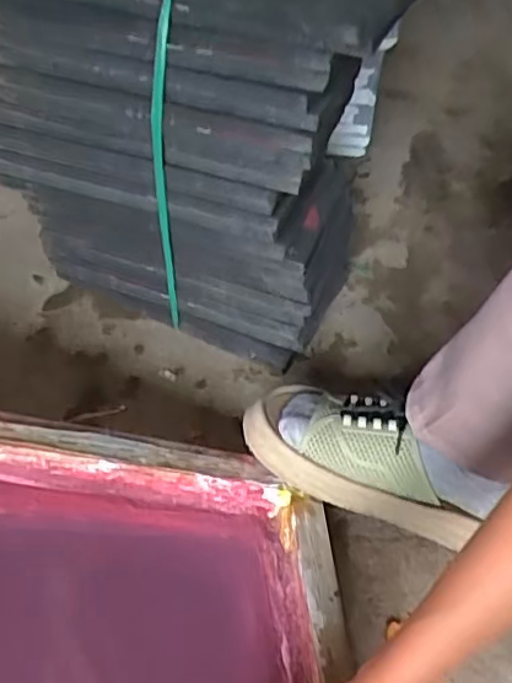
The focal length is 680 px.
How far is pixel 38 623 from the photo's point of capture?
1.415 ft

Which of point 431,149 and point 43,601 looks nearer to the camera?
point 43,601

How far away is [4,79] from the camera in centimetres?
57.5

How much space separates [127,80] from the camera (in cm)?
54.7

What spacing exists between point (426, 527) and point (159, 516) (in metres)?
0.21

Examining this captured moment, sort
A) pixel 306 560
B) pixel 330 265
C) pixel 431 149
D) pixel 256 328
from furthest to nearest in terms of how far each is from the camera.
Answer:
1. pixel 431 149
2. pixel 330 265
3. pixel 256 328
4. pixel 306 560

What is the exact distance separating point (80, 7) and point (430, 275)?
1.606ft

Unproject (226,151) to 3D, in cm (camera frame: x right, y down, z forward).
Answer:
(-2.3, -15.1, 54.7)

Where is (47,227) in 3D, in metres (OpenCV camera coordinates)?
(-0.204, -0.111, 0.679)

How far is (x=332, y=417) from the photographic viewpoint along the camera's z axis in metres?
0.54

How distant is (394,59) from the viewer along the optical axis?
110.9cm

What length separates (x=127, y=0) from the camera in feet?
1.69

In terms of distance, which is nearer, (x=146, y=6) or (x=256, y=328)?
(x=146, y=6)

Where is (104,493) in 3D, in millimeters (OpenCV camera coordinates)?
(-113, 113, 512)

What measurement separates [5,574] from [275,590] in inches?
7.58

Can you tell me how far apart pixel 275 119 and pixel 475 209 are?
49.3cm

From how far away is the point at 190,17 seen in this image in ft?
1.74

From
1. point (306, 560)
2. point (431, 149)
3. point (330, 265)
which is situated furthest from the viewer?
point (431, 149)

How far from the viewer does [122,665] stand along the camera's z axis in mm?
433

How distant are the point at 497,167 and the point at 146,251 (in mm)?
610

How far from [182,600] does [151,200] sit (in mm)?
333

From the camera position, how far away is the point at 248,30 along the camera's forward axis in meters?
0.50

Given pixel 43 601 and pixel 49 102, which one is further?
pixel 49 102
